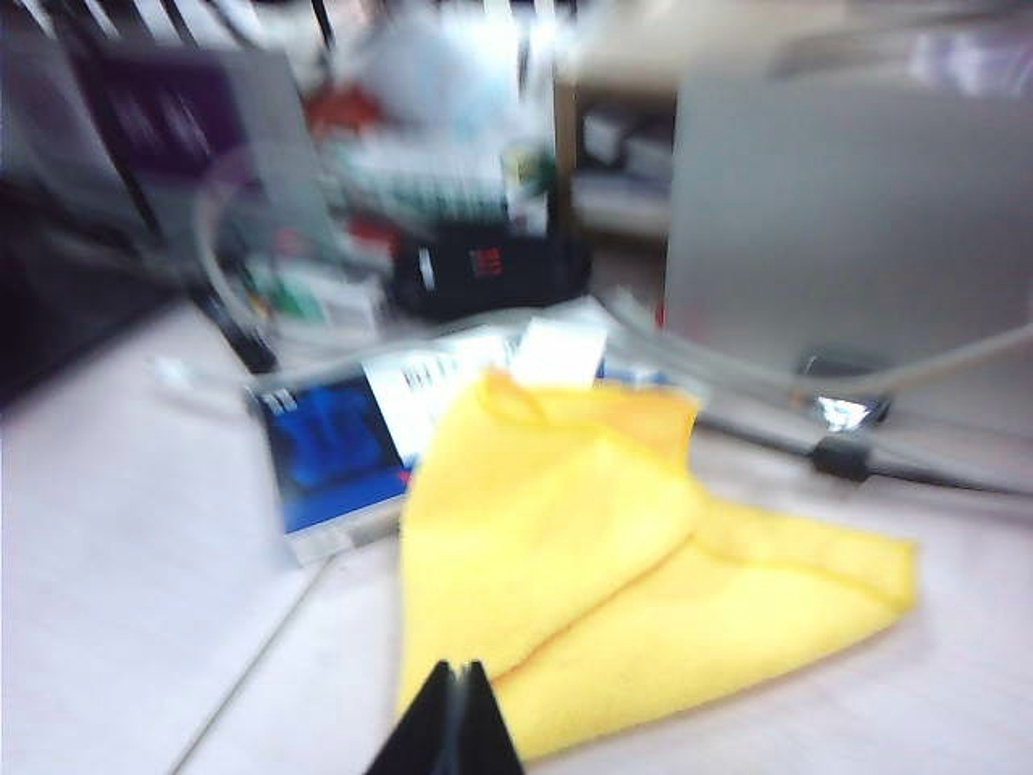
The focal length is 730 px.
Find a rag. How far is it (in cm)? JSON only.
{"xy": [614, 565], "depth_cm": 26.7}
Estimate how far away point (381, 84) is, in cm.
45.9
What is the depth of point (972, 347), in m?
0.330
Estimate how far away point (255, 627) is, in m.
0.290
